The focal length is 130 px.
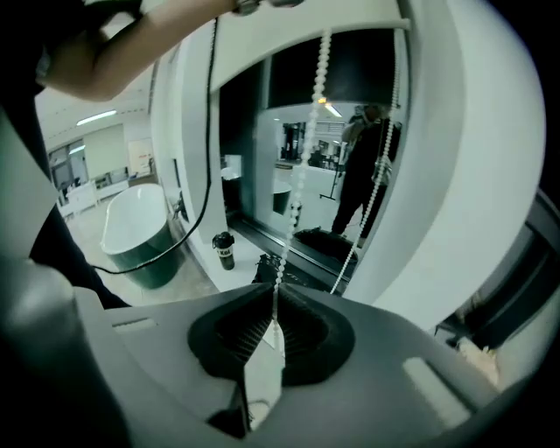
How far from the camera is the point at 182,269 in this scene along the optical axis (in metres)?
1.157

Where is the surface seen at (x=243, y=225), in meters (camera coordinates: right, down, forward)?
(-0.248, 0.025, 0.881)

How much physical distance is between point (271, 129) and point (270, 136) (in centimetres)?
4.0

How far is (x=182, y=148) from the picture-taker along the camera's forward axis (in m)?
0.455

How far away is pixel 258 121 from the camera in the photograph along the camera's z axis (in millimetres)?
660

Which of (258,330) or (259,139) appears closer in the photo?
(258,330)

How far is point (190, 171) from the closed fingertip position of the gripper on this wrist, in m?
0.651

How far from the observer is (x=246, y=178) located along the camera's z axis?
87.7 centimetres

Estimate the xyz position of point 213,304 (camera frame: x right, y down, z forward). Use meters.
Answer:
(-0.037, 0.047, 0.063)

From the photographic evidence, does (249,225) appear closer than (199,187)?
No

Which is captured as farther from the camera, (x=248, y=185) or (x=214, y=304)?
(x=248, y=185)

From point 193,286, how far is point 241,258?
87.3cm

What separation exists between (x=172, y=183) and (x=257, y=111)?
5.775 ft

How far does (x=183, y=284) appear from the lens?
1037 mm

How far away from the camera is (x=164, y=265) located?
3.114ft

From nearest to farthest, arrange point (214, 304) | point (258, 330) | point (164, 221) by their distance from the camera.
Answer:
1. point (214, 304)
2. point (258, 330)
3. point (164, 221)

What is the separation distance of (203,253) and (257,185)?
1.782 ft

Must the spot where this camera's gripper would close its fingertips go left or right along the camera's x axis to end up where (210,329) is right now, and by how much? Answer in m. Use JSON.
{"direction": "left", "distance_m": 0.025}

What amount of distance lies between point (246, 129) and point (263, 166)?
26.4cm

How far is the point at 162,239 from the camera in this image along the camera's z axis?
88.1 cm

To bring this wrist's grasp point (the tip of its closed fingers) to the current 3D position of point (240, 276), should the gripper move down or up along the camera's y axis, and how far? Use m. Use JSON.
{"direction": "down", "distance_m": 0.189}

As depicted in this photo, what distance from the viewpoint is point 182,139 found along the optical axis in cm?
43.6

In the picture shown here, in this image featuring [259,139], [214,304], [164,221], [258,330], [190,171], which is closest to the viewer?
[214,304]

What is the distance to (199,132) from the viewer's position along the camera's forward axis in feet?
1.532

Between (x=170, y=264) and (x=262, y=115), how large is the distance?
1.469m

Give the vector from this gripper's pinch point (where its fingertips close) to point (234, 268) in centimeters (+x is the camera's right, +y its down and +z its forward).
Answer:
(-20.6, 16.3, 46.7)

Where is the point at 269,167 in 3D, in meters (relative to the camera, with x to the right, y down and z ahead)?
(-0.074, -0.370, 0.860)
